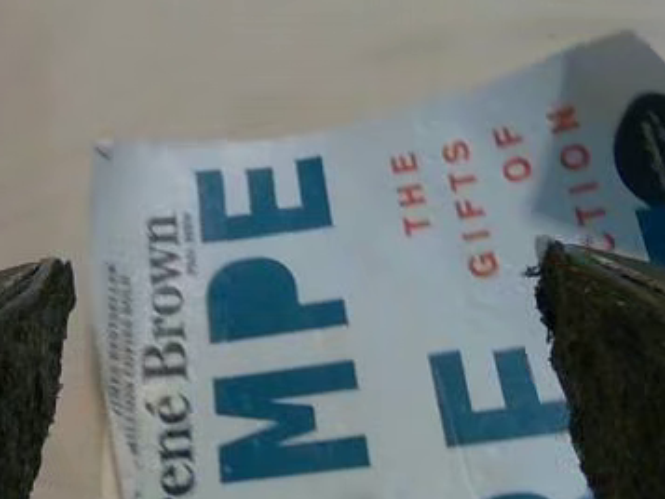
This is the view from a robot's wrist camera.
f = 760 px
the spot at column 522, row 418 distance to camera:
19.8cm
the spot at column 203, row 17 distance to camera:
32.9cm
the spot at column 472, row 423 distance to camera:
19.9cm
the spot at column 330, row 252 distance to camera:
22.1cm
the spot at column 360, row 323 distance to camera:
21.2cm
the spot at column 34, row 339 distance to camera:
9.1cm
